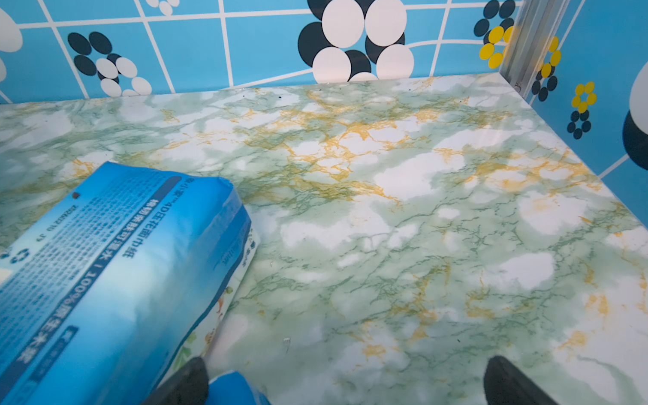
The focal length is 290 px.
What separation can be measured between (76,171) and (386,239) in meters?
0.301

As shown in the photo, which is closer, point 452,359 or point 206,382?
point 206,382

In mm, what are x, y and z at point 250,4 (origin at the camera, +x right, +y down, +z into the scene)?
(-92, -236, 379)

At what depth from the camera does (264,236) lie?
0.226 metres

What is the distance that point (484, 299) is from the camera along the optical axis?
182 millimetres

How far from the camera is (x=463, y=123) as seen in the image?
0.317 meters

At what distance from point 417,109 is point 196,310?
305mm

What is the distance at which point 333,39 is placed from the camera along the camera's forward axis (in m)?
0.406

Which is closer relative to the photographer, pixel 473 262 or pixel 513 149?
pixel 473 262

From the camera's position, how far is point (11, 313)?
4.66 inches

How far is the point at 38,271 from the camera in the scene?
5.16 inches

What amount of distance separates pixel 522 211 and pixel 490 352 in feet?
0.399

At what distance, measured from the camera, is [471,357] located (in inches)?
6.34

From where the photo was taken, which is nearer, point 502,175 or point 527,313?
point 527,313

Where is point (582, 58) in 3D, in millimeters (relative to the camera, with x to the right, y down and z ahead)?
(313, -163, 334)

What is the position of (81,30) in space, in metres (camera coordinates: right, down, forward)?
(-0.307, -0.203, 0.388)

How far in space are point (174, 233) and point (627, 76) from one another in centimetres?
43.2

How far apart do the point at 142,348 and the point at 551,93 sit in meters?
0.508

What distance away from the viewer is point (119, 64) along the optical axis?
412mm

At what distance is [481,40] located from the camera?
0.411 metres

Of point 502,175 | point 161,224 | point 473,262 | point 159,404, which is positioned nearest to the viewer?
point 159,404

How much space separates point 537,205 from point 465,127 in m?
0.115

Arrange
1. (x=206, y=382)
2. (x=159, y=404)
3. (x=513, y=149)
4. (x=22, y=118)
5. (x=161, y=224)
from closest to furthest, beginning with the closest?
(x=159, y=404) < (x=206, y=382) < (x=161, y=224) < (x=513, y=149) < (x=22, y=118)
